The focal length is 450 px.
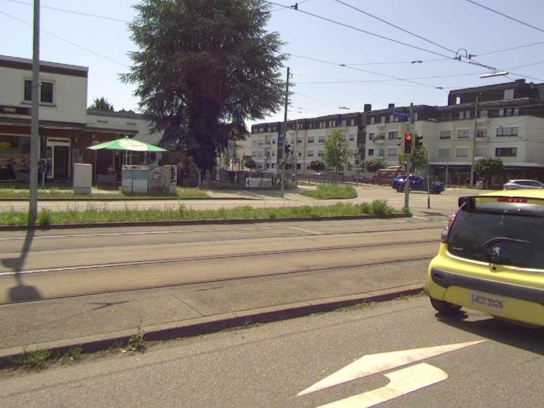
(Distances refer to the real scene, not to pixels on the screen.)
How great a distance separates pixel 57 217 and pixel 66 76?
18.6 metres

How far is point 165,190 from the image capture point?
75.7 feet

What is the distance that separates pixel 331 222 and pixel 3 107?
20109 millimetres

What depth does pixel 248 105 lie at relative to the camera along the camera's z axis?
3874cm

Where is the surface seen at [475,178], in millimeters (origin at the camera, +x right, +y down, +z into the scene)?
(27557, -3384, 63864)

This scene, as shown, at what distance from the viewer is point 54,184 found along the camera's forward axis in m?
23.4

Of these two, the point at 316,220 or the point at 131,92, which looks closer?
the point at 316,220

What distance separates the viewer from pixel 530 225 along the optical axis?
474 cm

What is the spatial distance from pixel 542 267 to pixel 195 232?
7.03 meters

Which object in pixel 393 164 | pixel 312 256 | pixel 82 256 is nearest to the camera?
pixel 82 256

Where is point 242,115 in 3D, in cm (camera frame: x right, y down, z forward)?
(-245, -693, 3592)

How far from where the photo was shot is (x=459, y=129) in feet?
238

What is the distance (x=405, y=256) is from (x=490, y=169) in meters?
62.7

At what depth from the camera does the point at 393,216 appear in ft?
52.9

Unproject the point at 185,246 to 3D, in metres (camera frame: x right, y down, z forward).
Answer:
(-1.64, 0.75, 8.28)

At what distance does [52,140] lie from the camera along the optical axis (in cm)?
2715

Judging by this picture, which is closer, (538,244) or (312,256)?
(538,244)

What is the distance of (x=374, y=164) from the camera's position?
3056 inches

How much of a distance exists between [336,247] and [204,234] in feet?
9.38

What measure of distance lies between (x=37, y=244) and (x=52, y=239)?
1.92ft

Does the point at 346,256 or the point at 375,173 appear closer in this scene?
the point at 346,256

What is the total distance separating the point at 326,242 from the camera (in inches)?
374

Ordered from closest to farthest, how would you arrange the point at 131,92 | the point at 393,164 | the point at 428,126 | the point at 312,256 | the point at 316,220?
1. the point at 312,256
2. the point at 316,220
3. the point at 131,92
4. the point at 393,164
5. the point at 428,126
